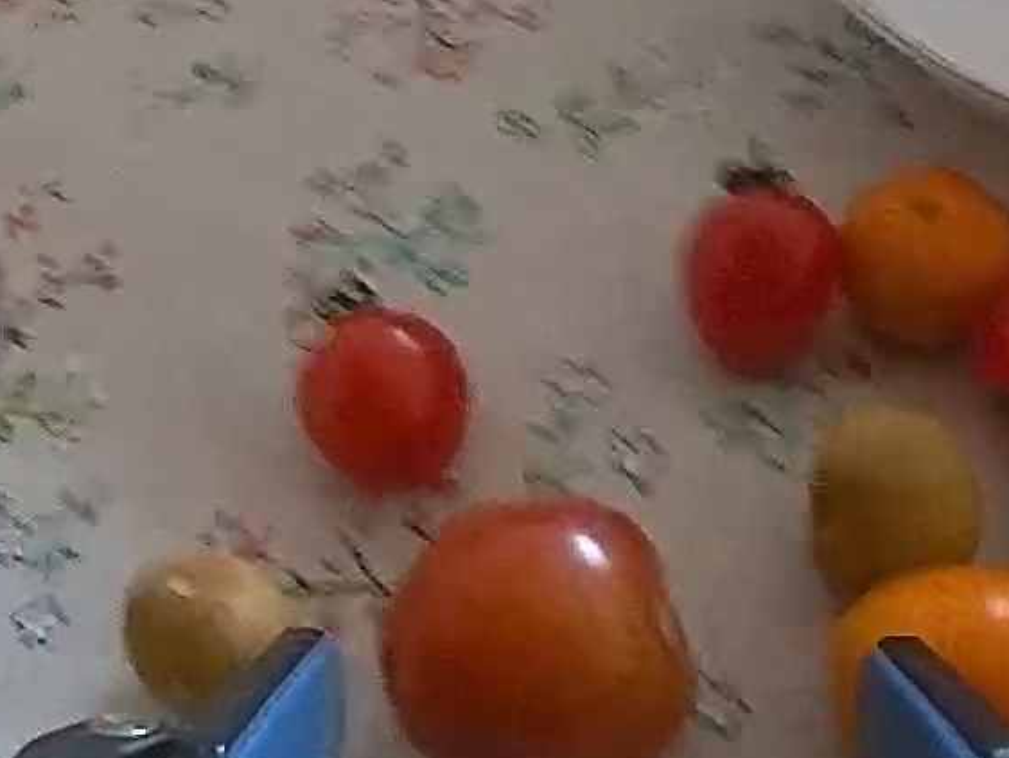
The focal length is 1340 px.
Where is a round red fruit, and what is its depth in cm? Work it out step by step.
Position in the image: (379, 388)
Edges: (306, 359), (464, 438)
Size in the image = √((464 − 306)² + (438 − 359)²) = 177 px
Real size ≈ 2.8 cm
Depth = focal length × real size / size in the image = 1340 × 2.8 / 177 = 21.2 cm
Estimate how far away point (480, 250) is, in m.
0.25
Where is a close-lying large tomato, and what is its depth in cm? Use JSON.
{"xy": [539, 663], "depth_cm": 16.1}
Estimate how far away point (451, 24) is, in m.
0.30
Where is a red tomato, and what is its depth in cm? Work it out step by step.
Position in the image: (758, 250)
Edges: (705, 349), (806, 198)
Size in the image = √((806 − 705)² + (349 − 198)²) = 182 px
Real size ≈ 3.0 cm
Depth = focal length × real size / size in the image = 1340 × 3.0 / 182 = 22.1 cm
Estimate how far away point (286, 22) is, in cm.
30.6
